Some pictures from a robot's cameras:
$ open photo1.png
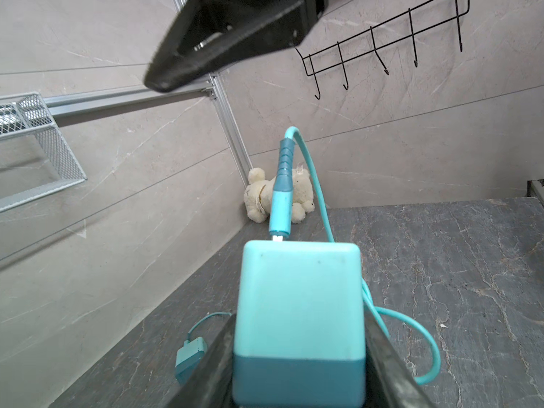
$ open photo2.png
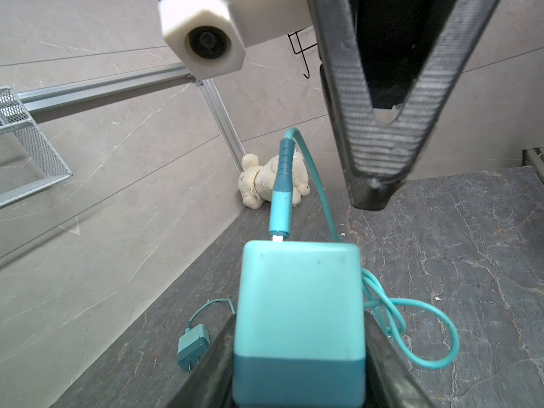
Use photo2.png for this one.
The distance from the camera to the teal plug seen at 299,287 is 7.8 centimetres.
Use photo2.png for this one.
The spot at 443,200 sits 41.9 centimetres from the camera.
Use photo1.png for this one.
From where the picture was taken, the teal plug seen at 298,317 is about 7.6 centimetres away.
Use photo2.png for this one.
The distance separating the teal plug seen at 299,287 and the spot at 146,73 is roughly 68.6 centimetres.
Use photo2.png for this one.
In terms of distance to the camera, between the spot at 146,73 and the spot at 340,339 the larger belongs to the spot at 146,73.
